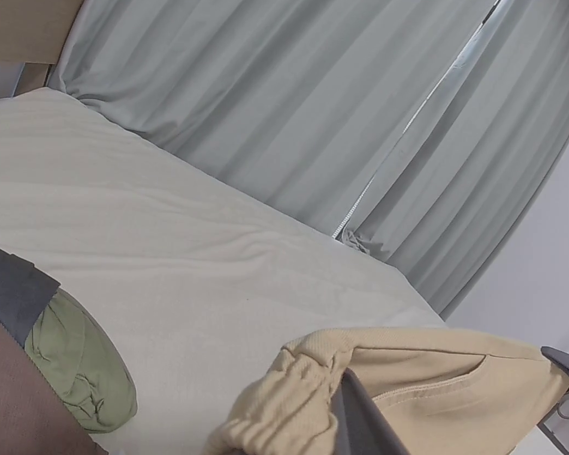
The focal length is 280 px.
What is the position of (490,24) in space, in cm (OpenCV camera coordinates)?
(107.9, -109.9, 105.6)

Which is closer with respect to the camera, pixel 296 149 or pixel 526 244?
pixel 296 149

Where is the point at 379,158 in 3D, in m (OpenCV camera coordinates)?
(0.451, -0.332, 1.289)

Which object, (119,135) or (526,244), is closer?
(119,135)

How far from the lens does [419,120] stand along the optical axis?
1234 mm

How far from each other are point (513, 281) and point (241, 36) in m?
2.324

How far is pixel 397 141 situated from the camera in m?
1.271

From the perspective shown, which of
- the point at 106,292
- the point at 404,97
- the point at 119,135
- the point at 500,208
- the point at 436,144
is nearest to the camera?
the point at 106,292

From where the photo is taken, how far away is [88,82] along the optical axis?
845mm

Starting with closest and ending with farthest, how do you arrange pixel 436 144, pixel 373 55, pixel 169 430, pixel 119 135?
pixel 169 430 < pixel 119 135 < pixel 373 55 < pixel 436 144

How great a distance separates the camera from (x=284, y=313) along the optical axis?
0.584m

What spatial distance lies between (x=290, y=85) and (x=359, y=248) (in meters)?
0.912

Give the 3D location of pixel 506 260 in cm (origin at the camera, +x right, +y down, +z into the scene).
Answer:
(169.0, 26.3, 177.0)

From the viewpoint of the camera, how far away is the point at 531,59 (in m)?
1.142

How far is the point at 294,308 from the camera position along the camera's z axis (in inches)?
24.39

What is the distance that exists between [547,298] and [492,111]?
1406 mm

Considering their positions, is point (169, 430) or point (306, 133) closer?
point (169, 430)

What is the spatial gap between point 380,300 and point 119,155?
0.988 metres

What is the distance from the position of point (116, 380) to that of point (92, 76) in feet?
3.461

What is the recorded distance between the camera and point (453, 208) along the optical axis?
155.3cm

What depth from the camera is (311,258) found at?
974 millimetres

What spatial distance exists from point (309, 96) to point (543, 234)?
1.984m

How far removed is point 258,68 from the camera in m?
1.011
